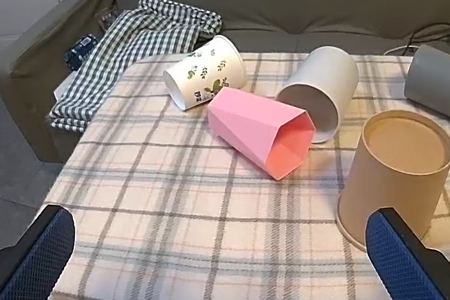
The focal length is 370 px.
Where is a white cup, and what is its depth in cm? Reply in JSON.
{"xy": [323, 84], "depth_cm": 33.9}
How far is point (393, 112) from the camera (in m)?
0.265
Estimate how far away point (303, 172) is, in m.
0.338
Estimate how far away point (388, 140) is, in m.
0.247
